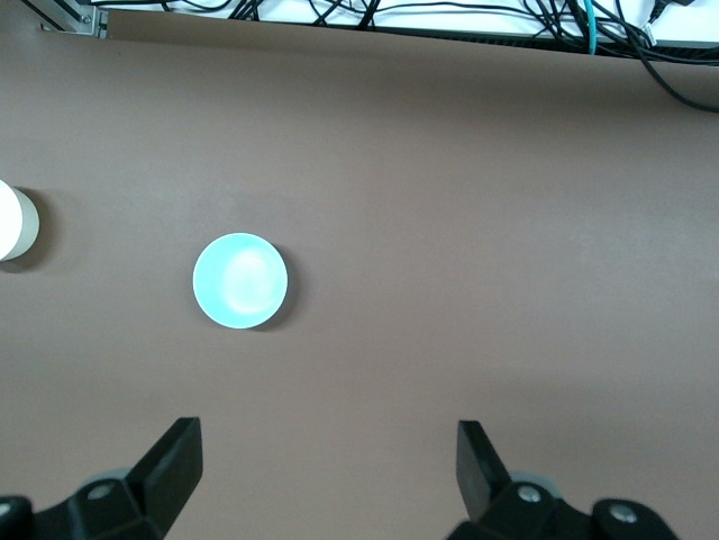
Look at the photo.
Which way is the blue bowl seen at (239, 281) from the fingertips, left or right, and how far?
14.9 cm to the left
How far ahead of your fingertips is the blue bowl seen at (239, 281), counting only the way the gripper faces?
42.1 cm
